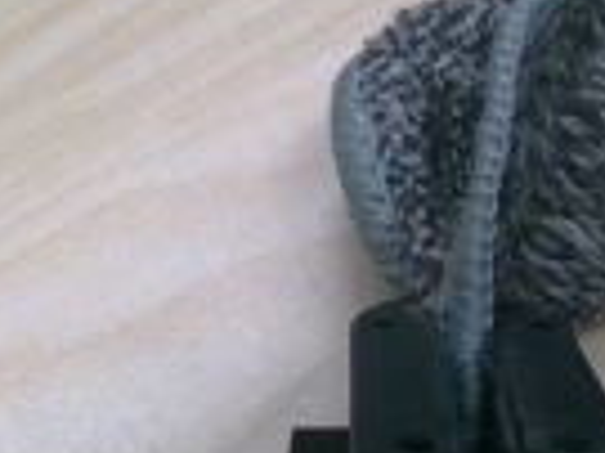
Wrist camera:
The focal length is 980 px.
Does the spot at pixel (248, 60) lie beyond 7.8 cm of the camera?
yes

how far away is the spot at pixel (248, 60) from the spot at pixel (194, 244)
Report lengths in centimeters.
about 3.1 cm

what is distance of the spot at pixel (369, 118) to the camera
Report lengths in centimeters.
about 10.6 cm

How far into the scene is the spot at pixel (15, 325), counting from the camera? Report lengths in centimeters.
about 12.8 cm

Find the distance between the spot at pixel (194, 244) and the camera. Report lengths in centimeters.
about 13.1 cm

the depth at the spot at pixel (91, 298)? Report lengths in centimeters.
about 12.9 cm

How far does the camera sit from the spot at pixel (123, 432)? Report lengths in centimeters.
about 11.9 cm

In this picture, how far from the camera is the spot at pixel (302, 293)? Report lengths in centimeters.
about 12.6 cm

